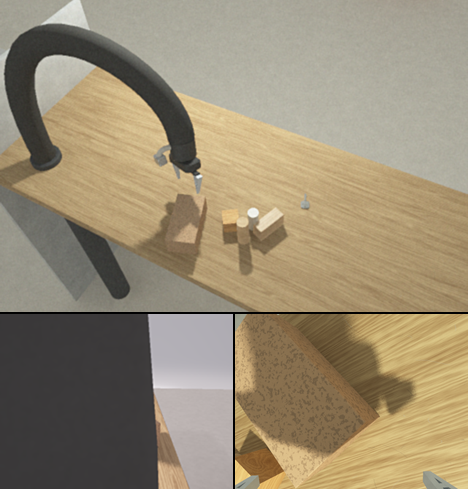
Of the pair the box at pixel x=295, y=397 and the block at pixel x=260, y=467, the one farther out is the block.
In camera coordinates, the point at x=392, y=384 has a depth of 159 mm.
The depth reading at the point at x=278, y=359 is 133 mm.
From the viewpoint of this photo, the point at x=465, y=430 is 138 mm away.
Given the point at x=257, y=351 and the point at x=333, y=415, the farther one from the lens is the point at x=257, y=351.
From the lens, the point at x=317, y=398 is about 120 mm away.
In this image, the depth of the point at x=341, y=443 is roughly 113 mm.
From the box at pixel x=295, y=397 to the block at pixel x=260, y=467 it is 104 mm.
